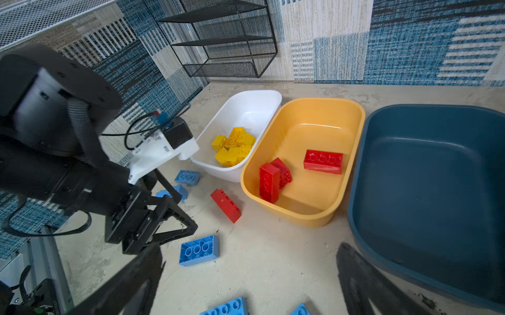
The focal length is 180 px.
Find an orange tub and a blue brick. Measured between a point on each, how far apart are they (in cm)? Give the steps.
Orange tub: pixel (314, 124), depth: about 41.2 cm
Blue brick: pixel (198, 251), depth: about 30.0 cm
Gap in the image plane: about 32.4 cm
Depth gap = 41.2 - 30.0 = 11.2 cm
Straight-line distance = sqrt(gap in the image plane^2 + depth gap^2) = sqrt(32.4^2 + 11.2^2) = 34.3 cm
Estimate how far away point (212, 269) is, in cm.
29.7
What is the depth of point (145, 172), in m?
0.223
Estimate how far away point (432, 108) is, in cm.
27.3
